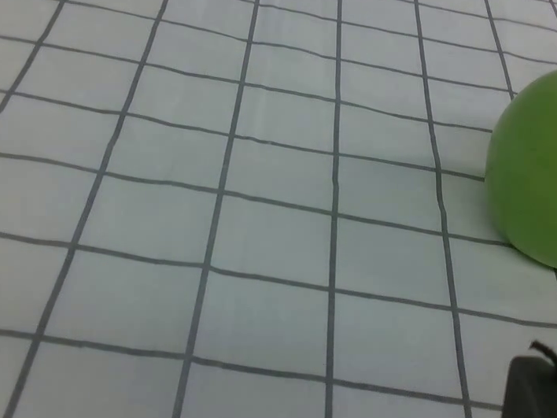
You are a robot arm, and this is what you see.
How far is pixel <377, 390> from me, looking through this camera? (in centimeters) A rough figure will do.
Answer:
About 24 centimeters
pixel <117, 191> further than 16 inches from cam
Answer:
No
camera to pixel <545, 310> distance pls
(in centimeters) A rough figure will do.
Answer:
About 28 centimeters
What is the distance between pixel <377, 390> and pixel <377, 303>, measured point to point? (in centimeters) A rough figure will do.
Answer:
About 4 centimeters
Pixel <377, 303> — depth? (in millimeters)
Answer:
About 267 millimeters
